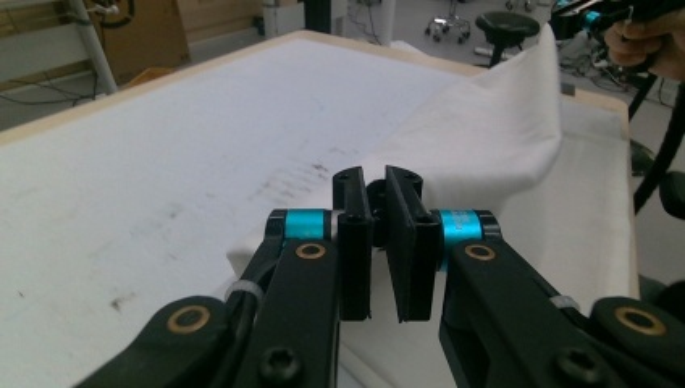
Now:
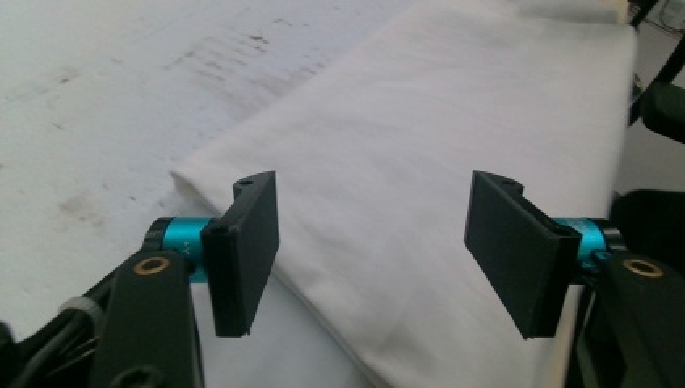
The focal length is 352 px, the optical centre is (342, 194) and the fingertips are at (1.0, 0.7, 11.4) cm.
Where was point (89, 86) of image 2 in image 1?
[192, 219]
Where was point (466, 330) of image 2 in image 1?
out of view
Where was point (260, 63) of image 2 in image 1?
[323, 189]
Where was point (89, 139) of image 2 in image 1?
[199, 268]
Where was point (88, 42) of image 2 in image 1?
[186, 180]
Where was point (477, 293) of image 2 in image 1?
out of view
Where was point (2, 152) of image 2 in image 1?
[134, 283]
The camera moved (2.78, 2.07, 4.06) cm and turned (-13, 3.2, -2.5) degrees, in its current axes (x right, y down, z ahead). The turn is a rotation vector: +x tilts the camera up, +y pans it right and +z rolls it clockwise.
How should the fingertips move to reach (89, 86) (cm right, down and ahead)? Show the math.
In image 1: (192, 219)
Lens distortion: small
With the camera's turn undone = (192, 219) rotated by (13, -3.2, 2.5) degrees = (167, 131)
Shift in x = 167 - 89 = 78 px
Pixels from centre = 167 - 342 = -175 px
Depth = (focal length * move right - pixels from centre * move ahead) / shift = (352 * 2.78 - (-175) * 4.06) / 78 = (978.56 - (-710.5)) / 78 = 1689.06 / 78 = 21.7 cm
Right of the camera: about -15.8 cm
Down from the camera: about -6.7 cm
Offset = (right, down, depth) - fingertips = (-15.8, -6.7, 21.7) - (1.0, 0.7, 11.4) = (-16.8, -7.4, 10.3) cm
Is that point where the fingertips would close? no
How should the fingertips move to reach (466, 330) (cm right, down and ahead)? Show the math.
In image 1: out of view, so can't triangulate
Depth by eye: about 14.6 cm
Right of the camera = (x - centre x) * depth / focal length = (466 - 342) * 14.6 / 352 = 5.1 cm
Down from the camera = (y - centre y) * depth / focal length = (330 - 194) * 14.6 / 352 = 5.6 cm
Offset = (right, down, depth) - fingertips = (5.1, 5.6, 14.6) - (1.0, 0.7, 11.4) = (4.1, 4.9, 3.2) cm
Is that point where the fingertips would close? no
